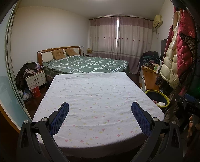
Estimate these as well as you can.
Of the two, the white cup seen at (161, 103) and the spot at pixel (73, 30), the farther is the spot at pixel (73, 30).
Going straight from the dotted white sheet seen at (97, 94) to the white cup seen at (161, 103) covers 50.7 centimetres.
From where the picture was taken, the yellow-rimmed bin seen at (157, 98) is about 53.5 centimetres away.
The front-to-back separation from the dotted white sheet seen at (97, 94) back to the spot at pixel (145, 79) is 69.9 centimetres.
From the yellow-rimmed bin seen at (157, 98) to the spot at pixel (140, 80) it is 154.1 centimetres.
Checking the spot at pixel (131, 98) against the spot at pixel (142, 59), the one with less depth is the spot at pixel (131, 98).
From where the picture was taken, the spot at pixel (79, 97) is about 38.3 centimetres away.
In camera coordinates, the spot at pixel (47, 42) has a depth of 178.1 centimetres.
